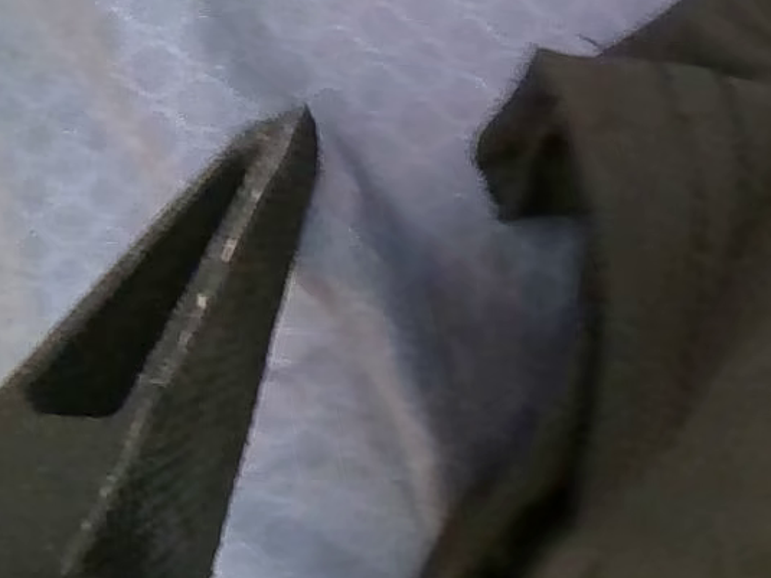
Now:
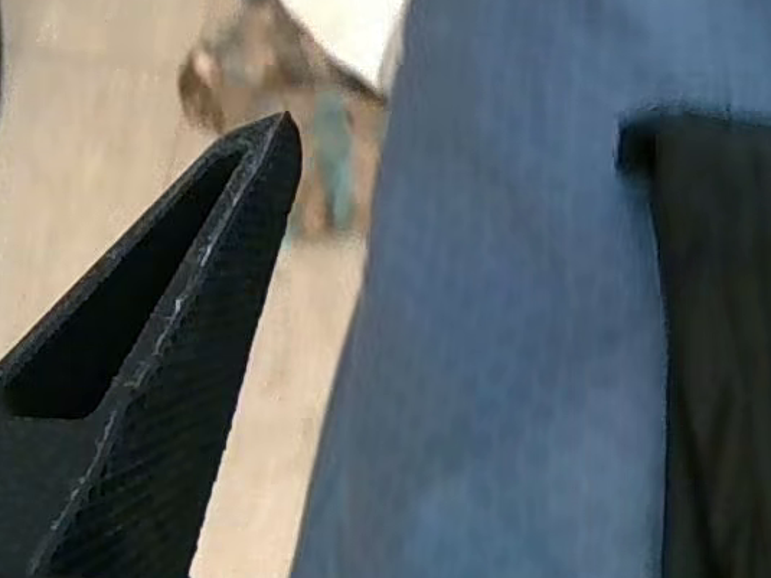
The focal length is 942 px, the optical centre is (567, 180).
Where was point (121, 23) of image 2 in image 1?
out of view
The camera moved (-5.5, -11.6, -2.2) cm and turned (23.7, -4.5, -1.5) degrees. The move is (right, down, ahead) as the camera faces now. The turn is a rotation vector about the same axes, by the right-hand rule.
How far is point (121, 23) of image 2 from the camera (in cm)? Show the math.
Same point in image 1: out of view, so can't triangulate
Estimated depth ≈ 95.8 cm
